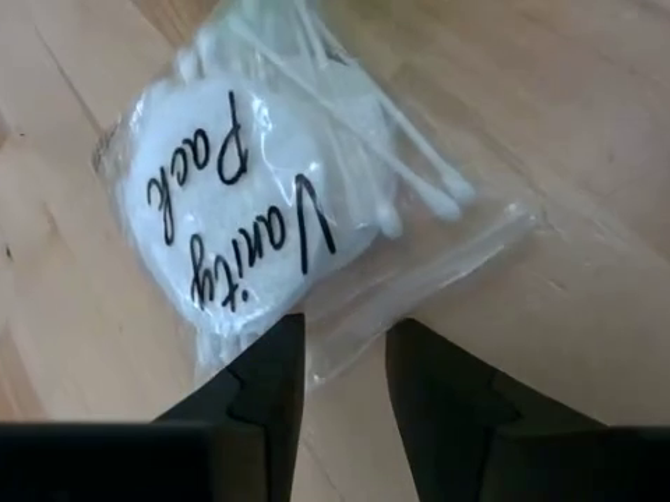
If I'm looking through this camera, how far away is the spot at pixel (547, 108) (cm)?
Estimated at 9.7cm.
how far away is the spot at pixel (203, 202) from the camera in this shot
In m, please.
I'd estimate 0.120m.
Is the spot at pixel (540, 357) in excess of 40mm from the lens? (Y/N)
Y.
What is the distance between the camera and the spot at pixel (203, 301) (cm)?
It's roughly 11.9cm from the lens.
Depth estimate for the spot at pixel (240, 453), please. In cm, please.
Maybe 4.5cm.
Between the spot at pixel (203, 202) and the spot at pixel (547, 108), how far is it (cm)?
Estimated: 8.4cm.
